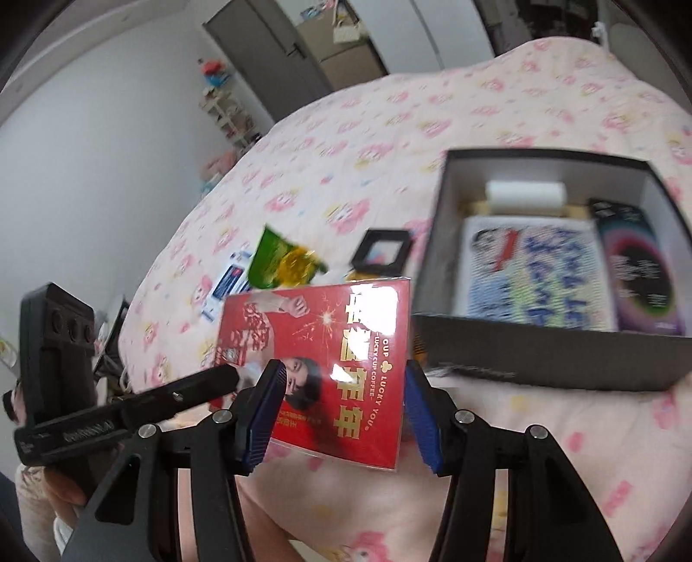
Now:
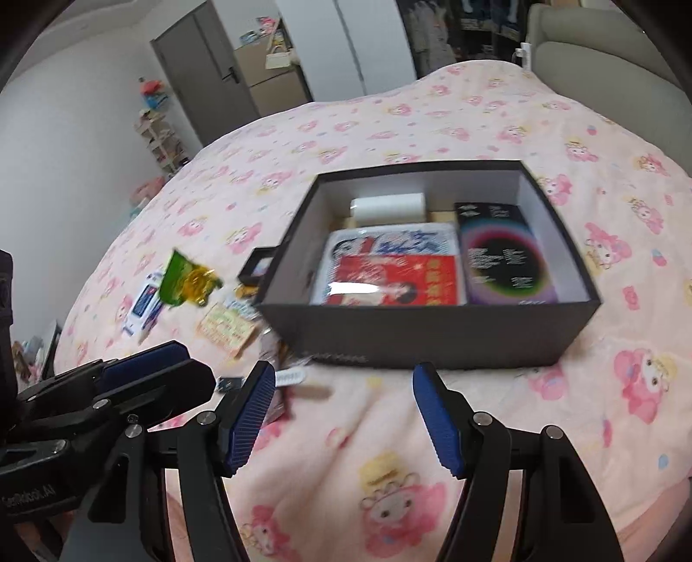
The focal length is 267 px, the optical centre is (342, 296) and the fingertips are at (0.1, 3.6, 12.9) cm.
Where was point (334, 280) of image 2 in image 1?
[481, 278]
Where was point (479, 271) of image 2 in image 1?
[623, 283]
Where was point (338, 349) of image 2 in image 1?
[488, 363]
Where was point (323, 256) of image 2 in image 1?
[461, 247]
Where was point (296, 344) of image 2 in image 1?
[436, 353]
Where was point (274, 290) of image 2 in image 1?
[425, 290]
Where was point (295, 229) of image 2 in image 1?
[437, 214]
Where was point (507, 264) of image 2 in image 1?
[644, 278]
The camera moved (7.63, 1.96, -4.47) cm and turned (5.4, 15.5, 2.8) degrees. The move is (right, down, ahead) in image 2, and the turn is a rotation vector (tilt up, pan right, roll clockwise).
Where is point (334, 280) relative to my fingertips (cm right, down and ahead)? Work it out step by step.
Match in image 1: (481, 278)
Lens distortion: too large to triangulate
Depth by eye ≈ 30.9 cm
Right of the camera = (x − centre x) × depth / focal length = (334 − 342) × 30.9 / 267 = -0.9 cm
Down from the camera = (y − centre y) × depth / focal length = (280 − 296) × 30.9 / 267 = -1.9 cm
Offset = (right, down, depth) − fingertips = (-0.9, -1.9, 30.9) − (0.1, 3.6, 12.9) = (-1.0, -5.5, 18.0) cm
Between the fingers? no
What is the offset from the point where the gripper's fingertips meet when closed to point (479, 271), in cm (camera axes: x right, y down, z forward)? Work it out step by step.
Match in image 1: (623, 283)
Lens distortion: too large to triangulate
Depth by eye ≈ 26.1 cm
Right of the camera ≈ 14.9 cm
Down from the camera ≈ -2.6 cm
Offset = (right, down, depth) − fingertips = (14.9, -2.6, 26.1) − (0.1, 3.6, 12.9) = (14.8, -6.2, 13.2) cm
Between the fingers? no
